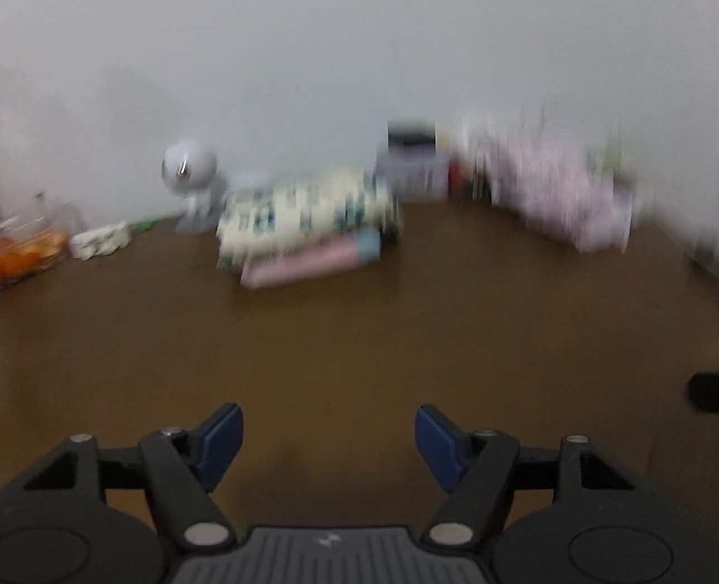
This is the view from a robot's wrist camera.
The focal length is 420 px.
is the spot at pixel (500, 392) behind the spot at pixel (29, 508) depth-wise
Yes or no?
Yes

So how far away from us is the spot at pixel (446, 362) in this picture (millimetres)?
Around 311 mm

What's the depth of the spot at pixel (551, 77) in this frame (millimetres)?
Around 597 mm

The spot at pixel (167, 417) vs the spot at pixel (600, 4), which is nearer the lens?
The spot at pixel (167, 417)

